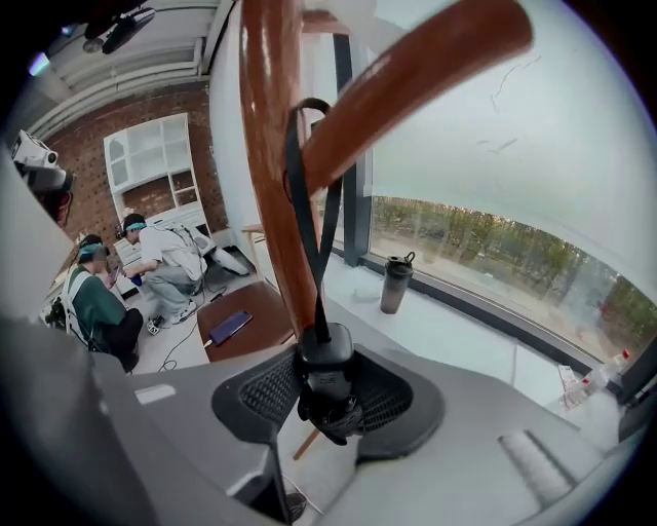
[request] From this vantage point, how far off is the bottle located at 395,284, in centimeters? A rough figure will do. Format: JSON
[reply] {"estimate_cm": 47}
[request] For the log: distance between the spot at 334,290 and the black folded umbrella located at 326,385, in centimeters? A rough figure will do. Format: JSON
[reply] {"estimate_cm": 59}
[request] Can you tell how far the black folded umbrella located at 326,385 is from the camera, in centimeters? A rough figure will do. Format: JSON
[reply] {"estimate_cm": 9}
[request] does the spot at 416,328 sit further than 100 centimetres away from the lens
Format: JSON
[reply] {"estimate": false}
